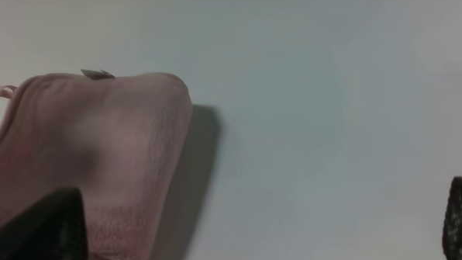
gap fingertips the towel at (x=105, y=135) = 0.30m.
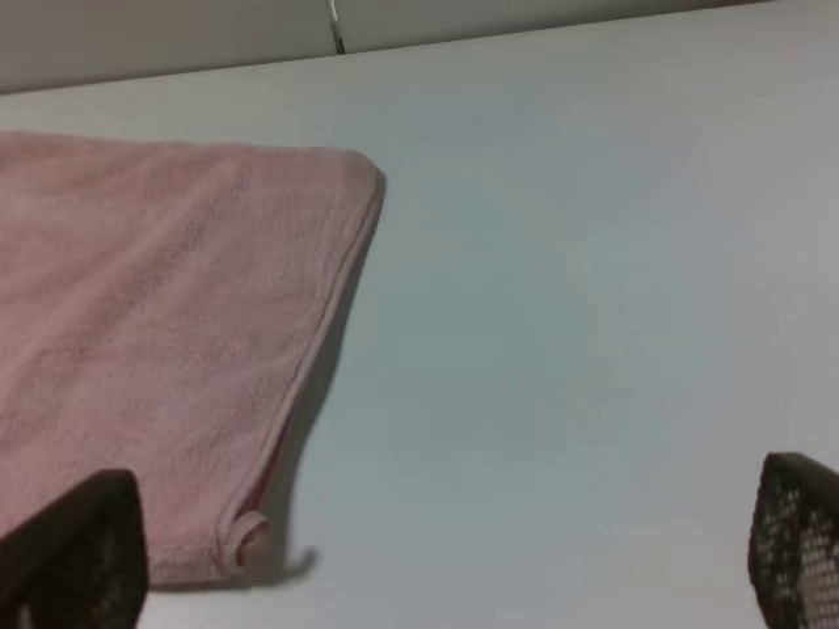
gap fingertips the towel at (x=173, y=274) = 0.39m.
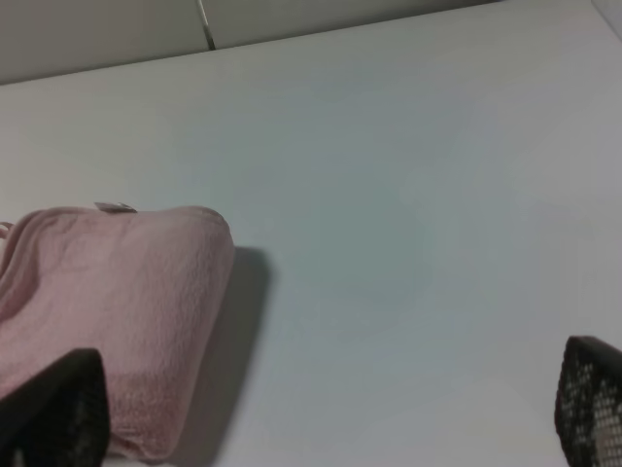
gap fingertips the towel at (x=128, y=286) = 0.29m.
